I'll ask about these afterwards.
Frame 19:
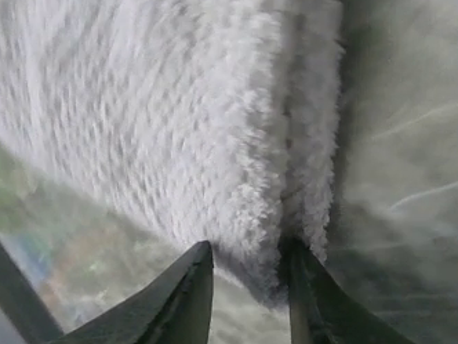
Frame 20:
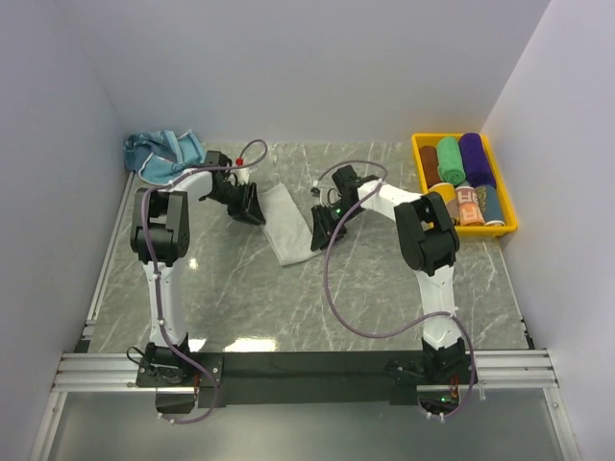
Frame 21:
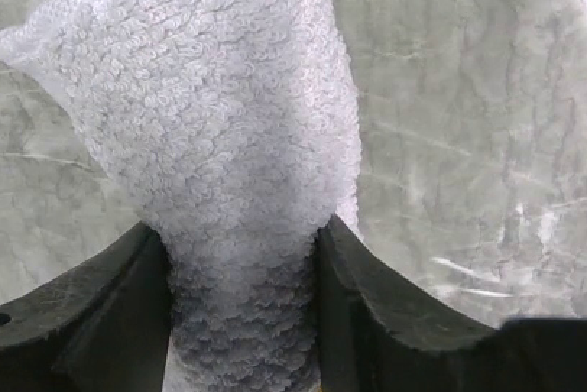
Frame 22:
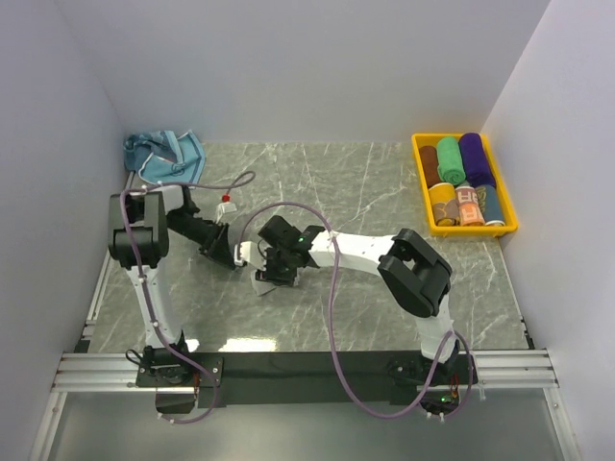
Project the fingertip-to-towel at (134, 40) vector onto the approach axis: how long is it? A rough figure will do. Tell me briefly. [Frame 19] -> 5 cm forward.
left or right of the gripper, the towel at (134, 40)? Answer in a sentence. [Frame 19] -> I'm going with left.
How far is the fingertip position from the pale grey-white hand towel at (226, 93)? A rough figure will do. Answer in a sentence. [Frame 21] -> That's about 4 cm.
